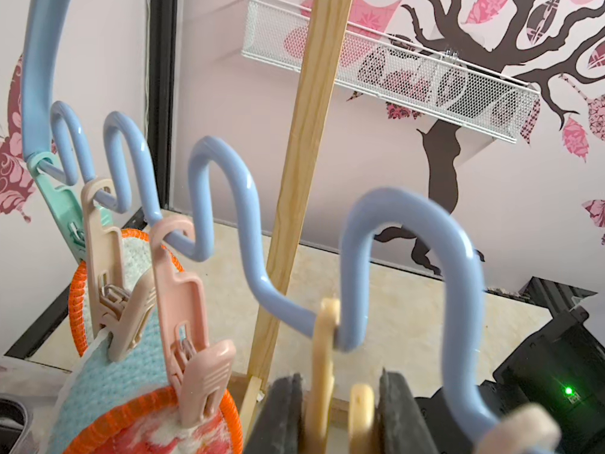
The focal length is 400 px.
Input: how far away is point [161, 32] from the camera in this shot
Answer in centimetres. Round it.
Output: ~63 cm
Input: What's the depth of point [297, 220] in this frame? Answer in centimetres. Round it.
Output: ~35 cm
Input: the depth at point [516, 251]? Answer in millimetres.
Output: ~764 mm
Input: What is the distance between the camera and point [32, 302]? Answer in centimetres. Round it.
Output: ~54 cm
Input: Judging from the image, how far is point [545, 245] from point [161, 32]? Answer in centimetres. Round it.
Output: ~77 cm
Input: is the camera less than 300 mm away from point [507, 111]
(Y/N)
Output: N
